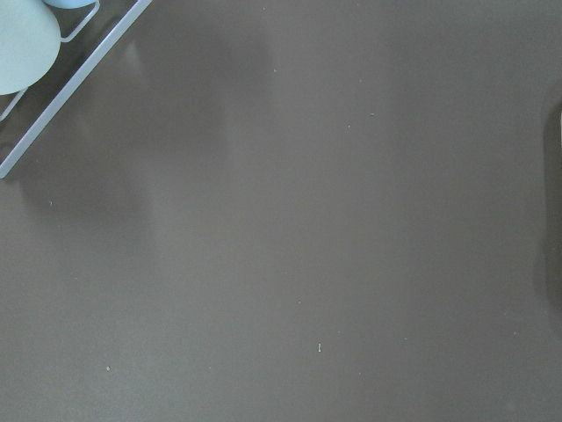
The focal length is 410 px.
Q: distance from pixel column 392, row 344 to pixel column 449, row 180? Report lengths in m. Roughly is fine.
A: Just about 0.15 m.
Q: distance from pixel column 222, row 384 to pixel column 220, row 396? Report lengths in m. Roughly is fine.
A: Just about 0.01 m.
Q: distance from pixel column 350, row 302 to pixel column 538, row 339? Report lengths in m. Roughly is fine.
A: Just about 0.17 m.
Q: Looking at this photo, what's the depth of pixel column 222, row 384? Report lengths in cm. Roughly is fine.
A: Depth: 36 cm.
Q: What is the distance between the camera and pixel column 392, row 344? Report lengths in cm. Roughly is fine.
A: Close to 36 cm.
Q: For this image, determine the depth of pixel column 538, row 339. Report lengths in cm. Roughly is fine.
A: 36 cm from the camera.
